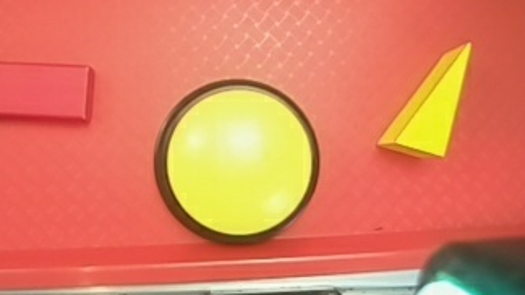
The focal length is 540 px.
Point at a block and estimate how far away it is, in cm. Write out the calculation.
Pixel: (8, 91)
Edge pixels: (6, 117), (9, 63)
Span in the image = √((9 − 6)² + (117 − 63)²) = 54 px
True span ≈ 2.9 cm
Distance = focal length × true span ÷ span in the image = 540 × 2.9 ÷ 54 = 29.0 cm
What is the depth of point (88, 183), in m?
0.287
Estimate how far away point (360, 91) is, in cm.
29.0
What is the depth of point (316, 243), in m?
0.284
